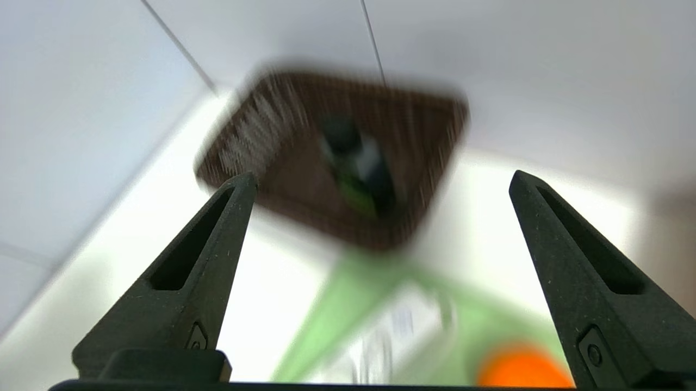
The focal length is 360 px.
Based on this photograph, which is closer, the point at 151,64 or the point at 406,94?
the point at 406,94

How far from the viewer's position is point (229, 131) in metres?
0.47

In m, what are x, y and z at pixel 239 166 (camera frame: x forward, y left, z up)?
(0.484, 0.152, 0.045)

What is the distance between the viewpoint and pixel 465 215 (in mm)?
425

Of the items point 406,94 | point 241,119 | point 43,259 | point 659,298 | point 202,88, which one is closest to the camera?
point 659,298

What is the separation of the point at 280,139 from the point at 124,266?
296mm

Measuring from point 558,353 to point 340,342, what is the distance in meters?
0.21

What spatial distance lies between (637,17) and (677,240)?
9.42 inches

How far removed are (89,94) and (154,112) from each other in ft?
0.34

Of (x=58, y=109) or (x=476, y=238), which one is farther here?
(x=58, y=109)

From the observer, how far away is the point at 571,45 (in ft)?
0.94

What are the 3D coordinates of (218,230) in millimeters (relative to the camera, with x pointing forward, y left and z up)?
(96, 36, -8)

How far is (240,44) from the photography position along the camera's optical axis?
1.661 feet

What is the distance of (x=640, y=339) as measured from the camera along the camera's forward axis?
0.07 metres

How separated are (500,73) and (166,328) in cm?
35.6

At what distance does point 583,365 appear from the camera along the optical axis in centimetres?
8.6

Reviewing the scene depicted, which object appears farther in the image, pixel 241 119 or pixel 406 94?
pixel 241 119

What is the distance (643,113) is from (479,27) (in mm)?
162

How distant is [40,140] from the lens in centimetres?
48.2

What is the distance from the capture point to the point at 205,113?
2.189ft

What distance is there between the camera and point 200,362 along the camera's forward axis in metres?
0.06

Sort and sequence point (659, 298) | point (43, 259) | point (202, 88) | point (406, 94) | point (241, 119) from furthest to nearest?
1. point (202, 88)
2. point (43, 259)
3. point (241, 119)
4. point (406, 94)
5. point (659, 298)

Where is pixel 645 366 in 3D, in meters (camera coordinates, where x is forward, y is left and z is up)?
(0.065, -0.054, -0.031)
